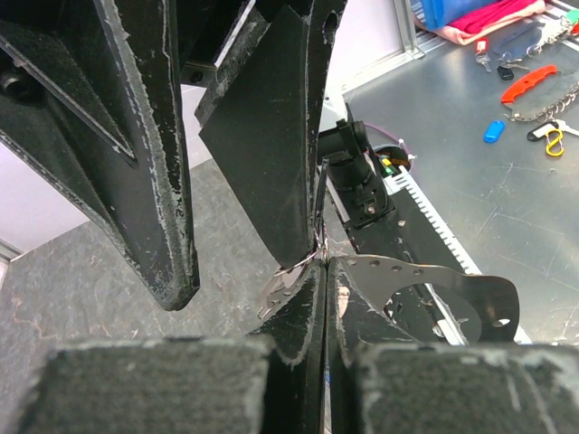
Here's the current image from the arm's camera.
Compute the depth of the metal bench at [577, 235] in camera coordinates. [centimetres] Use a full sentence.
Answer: Relative to the camera, the metal bench at [577, 235] sits at a depth of 44.5cm.
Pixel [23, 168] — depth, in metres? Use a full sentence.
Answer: From where the picture was taken, pixel [23, 168] is about 0.846m away.
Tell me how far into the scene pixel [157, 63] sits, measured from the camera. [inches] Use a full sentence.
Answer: In this image, the depth of pixel [157, 63] is roughly 3.4in.
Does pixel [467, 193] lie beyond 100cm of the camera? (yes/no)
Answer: No
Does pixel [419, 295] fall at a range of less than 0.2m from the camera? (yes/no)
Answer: No
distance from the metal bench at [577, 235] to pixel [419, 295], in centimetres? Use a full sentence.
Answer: The actual distance between the metal bench at [577, 235] and pixel [419, 295] is close to 20.9cm.
